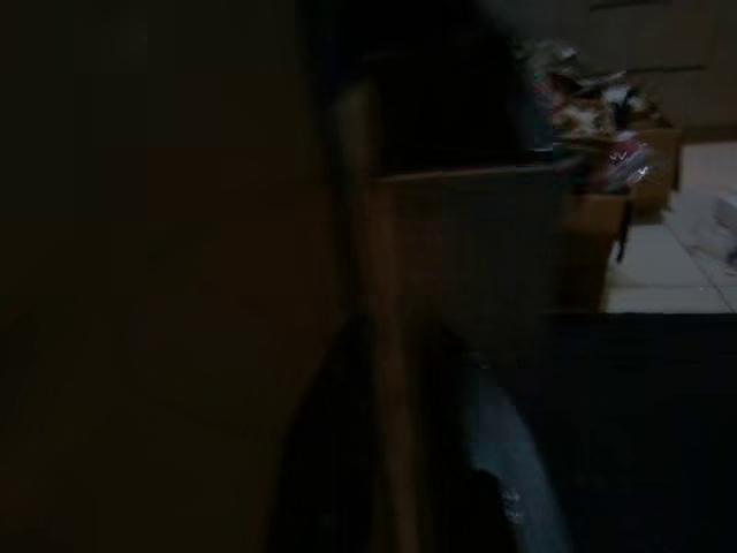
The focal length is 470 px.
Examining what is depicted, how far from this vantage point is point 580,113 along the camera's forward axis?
114.8cm

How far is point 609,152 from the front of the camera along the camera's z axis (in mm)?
1069

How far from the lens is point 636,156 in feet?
3.539

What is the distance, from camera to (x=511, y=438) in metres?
0.072

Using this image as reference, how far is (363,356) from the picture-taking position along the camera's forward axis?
0.090 metres

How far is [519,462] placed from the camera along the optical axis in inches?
2.72

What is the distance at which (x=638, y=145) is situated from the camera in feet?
3.577

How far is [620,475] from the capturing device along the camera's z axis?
2.899ft
